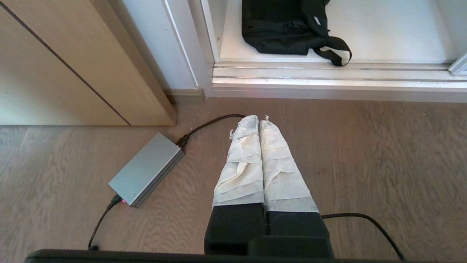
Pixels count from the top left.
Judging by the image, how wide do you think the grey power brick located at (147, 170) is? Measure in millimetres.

approximately 114 millimeters

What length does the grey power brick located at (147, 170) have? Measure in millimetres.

approximately 218 millimeters

